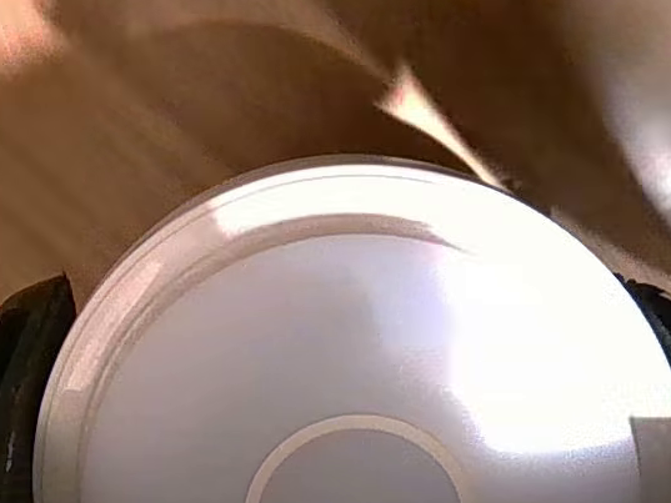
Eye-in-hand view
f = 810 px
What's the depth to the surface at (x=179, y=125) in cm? 15.5
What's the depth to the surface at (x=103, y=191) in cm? 16.0
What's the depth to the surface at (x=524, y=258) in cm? 8.3
